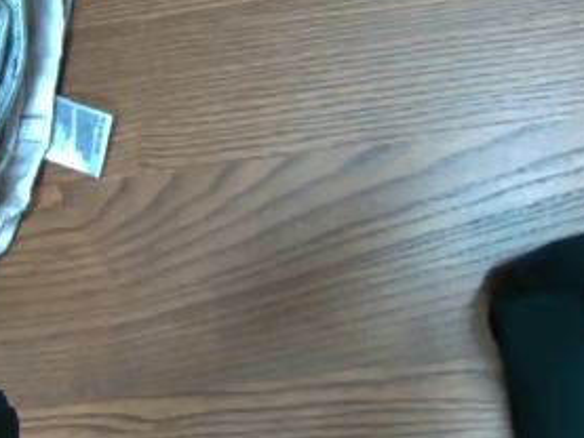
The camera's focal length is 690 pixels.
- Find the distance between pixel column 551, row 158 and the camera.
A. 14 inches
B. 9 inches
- A.
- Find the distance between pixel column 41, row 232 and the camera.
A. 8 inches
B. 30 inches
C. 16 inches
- C.
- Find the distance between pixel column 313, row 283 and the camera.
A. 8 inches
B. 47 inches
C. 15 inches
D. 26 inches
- C.
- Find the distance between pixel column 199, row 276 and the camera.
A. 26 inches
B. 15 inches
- B.
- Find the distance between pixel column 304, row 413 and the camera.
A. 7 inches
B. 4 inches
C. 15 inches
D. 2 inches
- C.
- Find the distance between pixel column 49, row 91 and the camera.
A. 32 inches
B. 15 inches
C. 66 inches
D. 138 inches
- B.
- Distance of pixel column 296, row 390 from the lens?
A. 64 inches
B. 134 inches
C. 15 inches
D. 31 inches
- C.
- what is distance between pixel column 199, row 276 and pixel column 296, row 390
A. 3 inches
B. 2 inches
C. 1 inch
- A.
